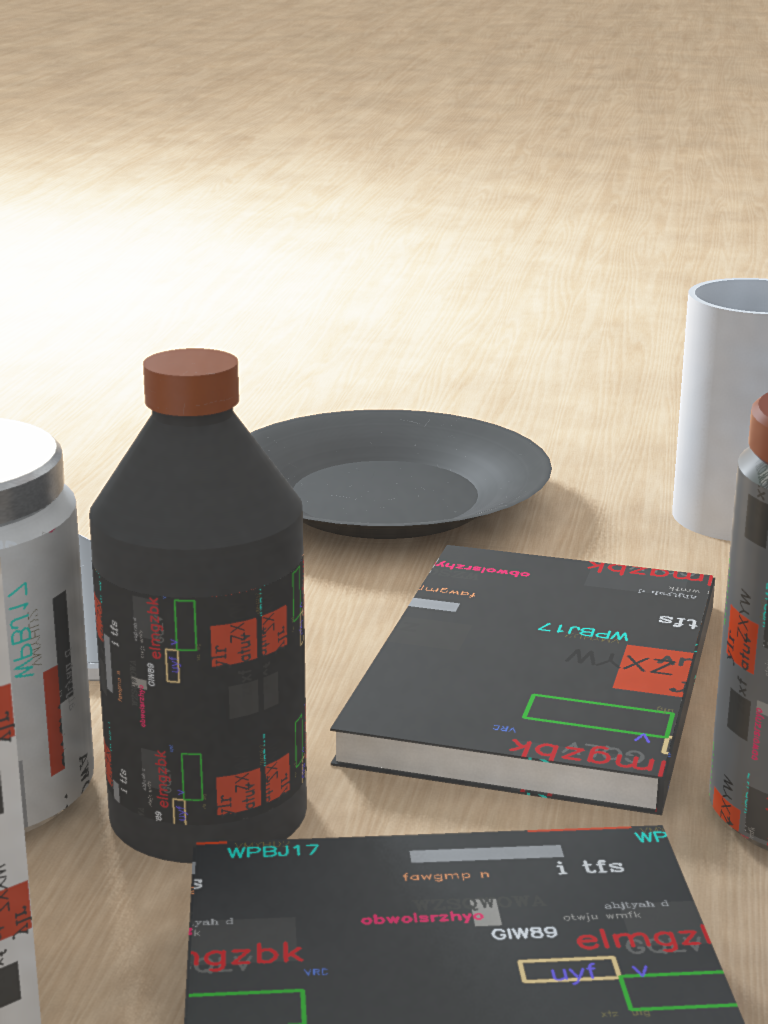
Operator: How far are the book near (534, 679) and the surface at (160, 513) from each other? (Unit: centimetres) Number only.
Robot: 19.2
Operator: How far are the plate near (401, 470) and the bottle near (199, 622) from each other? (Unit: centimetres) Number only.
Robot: 37.6
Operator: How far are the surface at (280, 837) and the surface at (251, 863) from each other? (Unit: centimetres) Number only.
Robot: 6.3
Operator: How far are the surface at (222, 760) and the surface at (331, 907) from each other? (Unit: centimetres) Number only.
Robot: 7.7
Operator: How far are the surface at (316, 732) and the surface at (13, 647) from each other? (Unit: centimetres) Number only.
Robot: 14.1
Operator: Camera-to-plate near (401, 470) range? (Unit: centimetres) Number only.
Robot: 89.6
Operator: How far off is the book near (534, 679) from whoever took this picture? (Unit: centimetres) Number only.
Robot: 65.3
